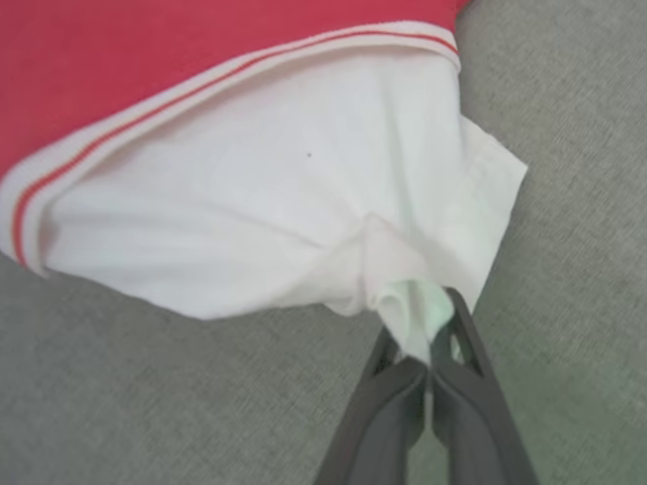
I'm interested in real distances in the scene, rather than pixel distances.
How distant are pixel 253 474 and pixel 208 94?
12.7 centimetres

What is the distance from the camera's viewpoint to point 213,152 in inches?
6.64

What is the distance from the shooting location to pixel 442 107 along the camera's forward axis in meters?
0.157

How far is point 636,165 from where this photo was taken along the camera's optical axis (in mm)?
165

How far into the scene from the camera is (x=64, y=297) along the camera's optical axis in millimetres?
198

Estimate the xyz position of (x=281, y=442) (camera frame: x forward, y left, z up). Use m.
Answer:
(0.165, 0.013, -0.064)

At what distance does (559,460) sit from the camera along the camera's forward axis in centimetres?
14.4

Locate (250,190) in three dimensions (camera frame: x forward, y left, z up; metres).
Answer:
(0.160, 0.022, 0.017)

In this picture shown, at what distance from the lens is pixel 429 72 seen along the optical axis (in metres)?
0.162

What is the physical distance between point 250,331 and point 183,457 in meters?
0.044

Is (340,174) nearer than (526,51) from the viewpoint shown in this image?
Yes

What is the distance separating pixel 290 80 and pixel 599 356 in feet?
0.463

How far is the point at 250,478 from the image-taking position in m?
0.165

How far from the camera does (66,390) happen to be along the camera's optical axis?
7.36 inches

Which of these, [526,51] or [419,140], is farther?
[526,51]

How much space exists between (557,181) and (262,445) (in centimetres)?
13.8

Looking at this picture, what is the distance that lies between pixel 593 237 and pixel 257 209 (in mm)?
116

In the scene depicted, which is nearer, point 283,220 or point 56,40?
point 283,220

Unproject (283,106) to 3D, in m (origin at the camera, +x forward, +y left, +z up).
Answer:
(0.169, 0.013, 0.047)

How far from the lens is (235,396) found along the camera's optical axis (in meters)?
0.173
